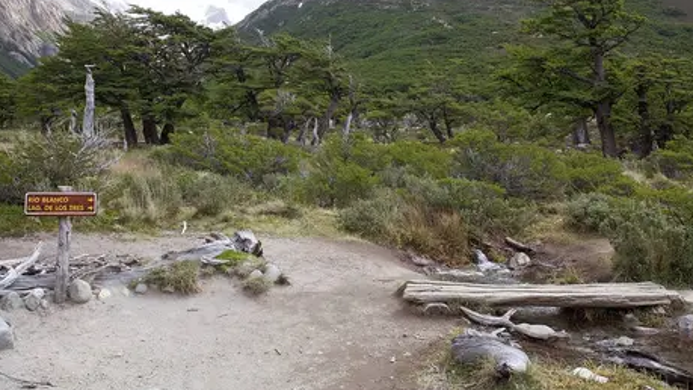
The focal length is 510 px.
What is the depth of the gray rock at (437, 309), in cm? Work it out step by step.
Endpoints: (420, 308), (450, 308)
Actual size: about 40.1 cm
Size in pixels = 450 - 420 = 30 px
Depth = focal length * actual size / size in pixels = 510 * 40.1 / 30 = 681.7 cm
